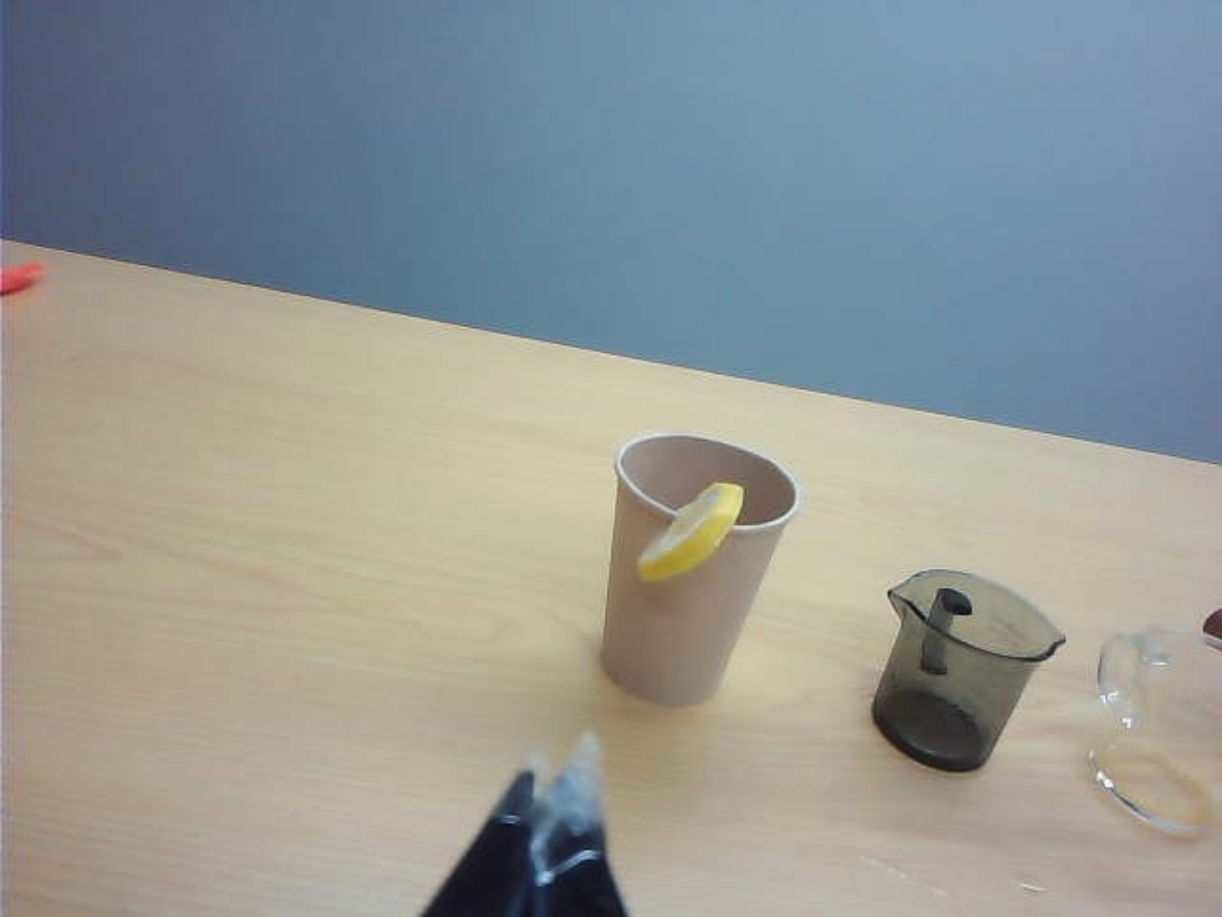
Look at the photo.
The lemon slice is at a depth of 28.7 cm.
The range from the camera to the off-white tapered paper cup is 33.7 cm.
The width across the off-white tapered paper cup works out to 6.0 cm.
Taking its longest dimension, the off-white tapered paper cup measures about 11.1 cm.
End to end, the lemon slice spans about 4.4 cm.
